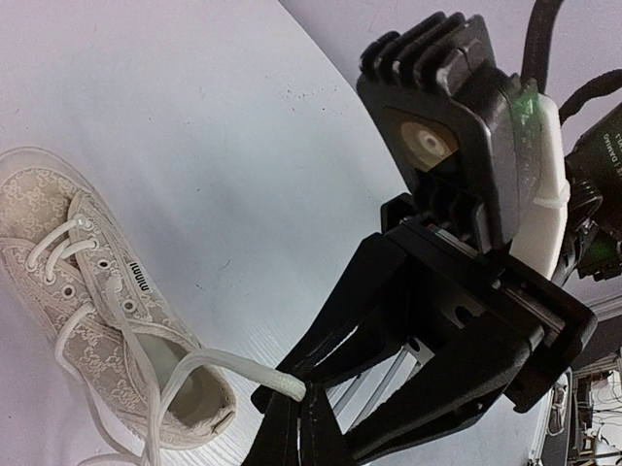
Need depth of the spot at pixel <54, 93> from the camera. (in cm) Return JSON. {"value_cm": 23.7}
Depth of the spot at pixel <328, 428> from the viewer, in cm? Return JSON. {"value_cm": 6.7}
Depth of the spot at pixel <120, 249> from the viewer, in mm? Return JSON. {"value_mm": 190}
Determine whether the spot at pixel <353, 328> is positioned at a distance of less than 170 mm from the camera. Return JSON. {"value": true}
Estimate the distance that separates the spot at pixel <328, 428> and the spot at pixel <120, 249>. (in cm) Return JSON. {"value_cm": 17.7}
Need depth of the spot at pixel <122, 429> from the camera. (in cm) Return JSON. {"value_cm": 18.2}
